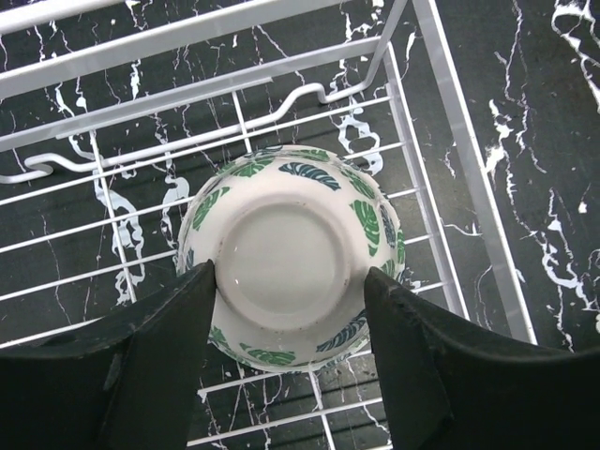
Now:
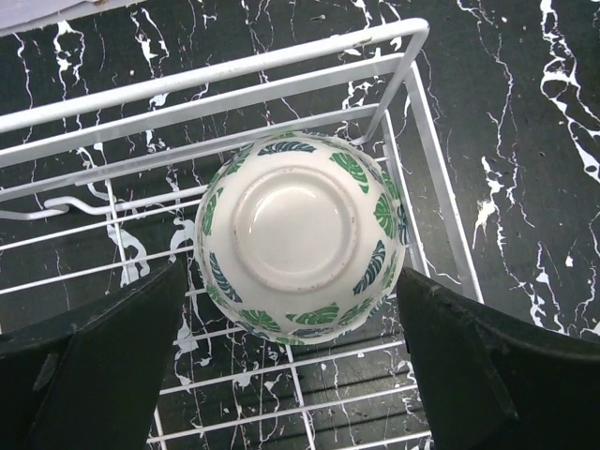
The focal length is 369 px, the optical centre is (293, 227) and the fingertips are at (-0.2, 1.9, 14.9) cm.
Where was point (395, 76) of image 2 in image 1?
[395, 2]
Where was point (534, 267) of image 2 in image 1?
[546, 215]
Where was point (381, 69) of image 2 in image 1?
out of view
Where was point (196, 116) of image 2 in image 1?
[180, 43]
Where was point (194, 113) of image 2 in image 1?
[177, 39]
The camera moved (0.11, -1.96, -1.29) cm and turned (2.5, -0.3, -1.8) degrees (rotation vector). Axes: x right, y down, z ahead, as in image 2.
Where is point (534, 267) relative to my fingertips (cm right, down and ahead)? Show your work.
Same point in image 1: (546, 215)
Lens distortion: small
With the camera's turn undone = (546, 215) rotated by (-2.5, 0.3, 1.8) degrees = (549, 239)
Parallax in y = 239 - 267 = -28 px
Pixels from centre = 239 - 227 = 12 px
Depth = (focal length * move down - pixels from centre * move ahead) / parallax = (369 * (-1.96) - 12 * (-1.29)) / (-28) = (-723.24 - (-15.48)) / (-28) = -707.76 / (-28) = 25.3 cm
Right of the camera ~ 16.8 cm
Down from the camera ~ 2.8 cm
From the fingertips = (right, down, depth) - fingertips = (16.8, 2.8, 25.3) - (-0.2, 1.9, 14.9) = (17.0, 0.9, 10.4) cm
Between the fingers? no
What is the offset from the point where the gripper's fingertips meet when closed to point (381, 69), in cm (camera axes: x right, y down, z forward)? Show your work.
Same point in image 1: out of view, so can't triangulate
Estimated depth ~ 15.9 cm
Right of the camera = (x - centre x) * depth / focal length = (381 - 293) * 15.9 / 369 = 3.8 cm
Down from the camera = (y - centre y) * depth / focal length = (69 - 227) * 15.9 / 369 = -6.8 cm
From the fingertips = (right, down, depth) - fingertips = (3.8, -6.8, 15.9) - (-0.2, 1.9, 14.9) = (4.0, -8.7, 1.0) cm
Between the fingers? no
